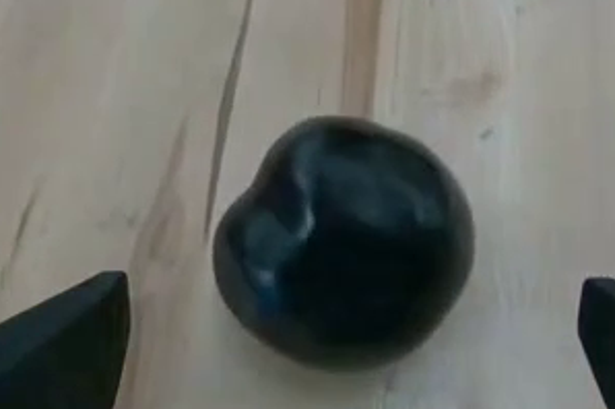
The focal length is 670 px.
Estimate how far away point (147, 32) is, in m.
0.22
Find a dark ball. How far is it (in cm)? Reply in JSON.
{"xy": [343, 240], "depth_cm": 13.0}
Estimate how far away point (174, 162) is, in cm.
19.9
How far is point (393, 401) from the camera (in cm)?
16.5
